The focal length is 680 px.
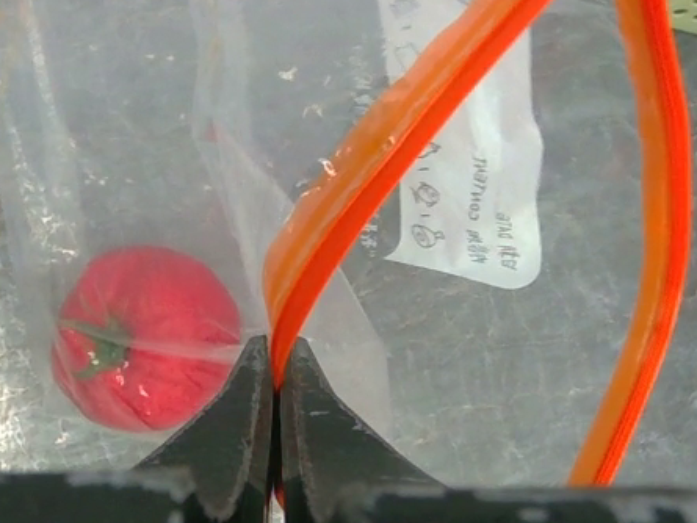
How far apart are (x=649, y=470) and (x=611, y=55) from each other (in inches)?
10.18

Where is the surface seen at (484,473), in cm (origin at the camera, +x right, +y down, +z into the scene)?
(7.7, 12.1, 39.1)

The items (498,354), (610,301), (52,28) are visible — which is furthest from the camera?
(610,301)

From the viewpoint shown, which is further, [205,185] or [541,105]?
[541,105]

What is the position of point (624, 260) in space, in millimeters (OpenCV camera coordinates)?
(168, 0, 433)

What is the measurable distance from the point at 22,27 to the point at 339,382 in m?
0.251

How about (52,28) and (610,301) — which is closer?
(52,28)

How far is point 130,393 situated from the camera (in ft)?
1.064

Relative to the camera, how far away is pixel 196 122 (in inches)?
14.21

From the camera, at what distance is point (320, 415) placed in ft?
0.323

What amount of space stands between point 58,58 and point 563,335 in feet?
1.065

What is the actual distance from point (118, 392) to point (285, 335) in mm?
228

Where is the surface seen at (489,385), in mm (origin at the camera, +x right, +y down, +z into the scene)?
(80, 72, 398)

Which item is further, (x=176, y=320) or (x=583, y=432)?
(x=583, y=432)

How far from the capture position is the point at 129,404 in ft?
1.069

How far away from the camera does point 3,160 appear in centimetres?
32.9

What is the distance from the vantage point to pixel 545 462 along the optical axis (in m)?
0.405

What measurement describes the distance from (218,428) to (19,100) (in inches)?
11.98

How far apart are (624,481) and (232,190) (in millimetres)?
289

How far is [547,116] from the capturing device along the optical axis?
0.426m

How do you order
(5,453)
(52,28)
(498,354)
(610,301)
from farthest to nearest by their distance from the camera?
(610,301)
(498,354)
(52,28)
(5,453)

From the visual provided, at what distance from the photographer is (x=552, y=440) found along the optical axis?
40.7cm

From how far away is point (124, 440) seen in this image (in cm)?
33.4
